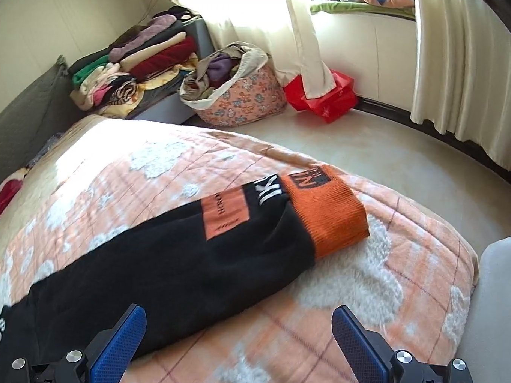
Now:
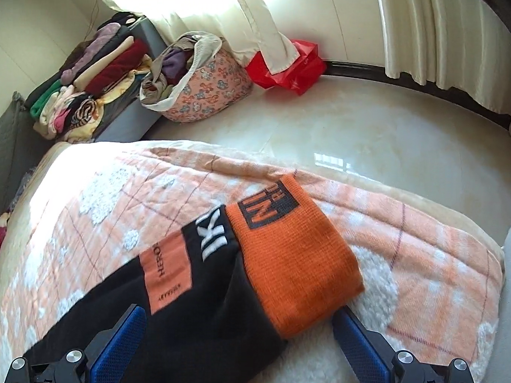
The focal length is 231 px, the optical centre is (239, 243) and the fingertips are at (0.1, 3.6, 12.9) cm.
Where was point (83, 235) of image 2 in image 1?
[134, 185]
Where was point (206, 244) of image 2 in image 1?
[264, 193]
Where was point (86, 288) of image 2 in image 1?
[134, 223]
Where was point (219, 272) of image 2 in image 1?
[273, 210]
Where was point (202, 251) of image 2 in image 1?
[260, 198]
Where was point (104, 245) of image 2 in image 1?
[160, 192]
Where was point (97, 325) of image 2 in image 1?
[143, 249]
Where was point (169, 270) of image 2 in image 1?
[228, 210]
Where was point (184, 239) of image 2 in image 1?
[243, 192]
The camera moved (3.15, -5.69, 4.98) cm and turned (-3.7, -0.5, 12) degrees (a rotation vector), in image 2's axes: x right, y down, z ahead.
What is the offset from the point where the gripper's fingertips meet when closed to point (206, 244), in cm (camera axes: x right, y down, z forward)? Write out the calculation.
Match in image 1: (264, 193)
Lens distortion: small
With the camera's turn undone = (264, 193) rotated by (3.7, 0.5, -12) degrees = (254, 173)
Shift in y = 173 - 244 = -71 px
Pixels from centre = 173 - 243 = -70 px
Depth = (focal length × move down - pixels from centre × move ahead) / shift = (231 × (-5.69) - (-70) × 4.98) / (-71) = (-1314.39 - (-348.6)) / (-71) = -965.79 / (-71) = 13.6 cm
Right of the camera = (x - centre x) × depth / focal length = (206 - 239) × 13.6 / 231 = -1.9 cm
Down from the camera = (y - centre y) × depth / focal length = (244 - 243) × 13.6 / 231 = 0.1 cm
From the fingertips = (right, down, depth) - fingertips = (-1.9, 0.1, 13.6) - (0.1, 3.6, 12.9) = (-2.0, -3.5, 0.7) cm
Would closing now pinch that exact spot? no
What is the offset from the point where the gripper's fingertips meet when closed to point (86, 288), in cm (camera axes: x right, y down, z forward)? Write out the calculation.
Match in image 1: (134, 223)
Lens distortion: too large to triangulate
Depth by eye ≈ 18.9 cm
Right of the camera ≈ -15.2 cm
Down from the camera ≈ 4.4 cm
From the fingertips = (right, down, depth) - fingertips = (-15.2, 4.4, 18.9) - (0.1, 3.6, 12.9) = (-15.3, 0.8, 6.0) cm
Would closing now pinch that exact spot? no
